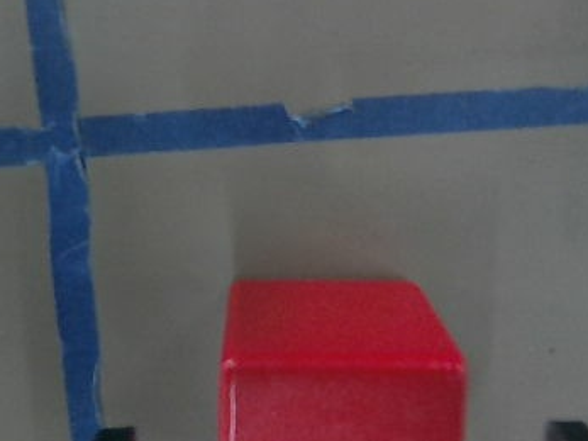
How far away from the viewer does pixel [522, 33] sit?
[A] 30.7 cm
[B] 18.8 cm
B
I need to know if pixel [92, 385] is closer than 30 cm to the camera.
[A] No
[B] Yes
B
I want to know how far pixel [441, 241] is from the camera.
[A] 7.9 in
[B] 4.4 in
A
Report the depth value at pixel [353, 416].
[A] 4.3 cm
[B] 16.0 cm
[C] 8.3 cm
B
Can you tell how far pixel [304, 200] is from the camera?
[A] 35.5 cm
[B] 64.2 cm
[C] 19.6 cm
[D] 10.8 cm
C
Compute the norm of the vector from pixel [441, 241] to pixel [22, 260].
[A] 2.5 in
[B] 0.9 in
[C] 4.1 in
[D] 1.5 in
C
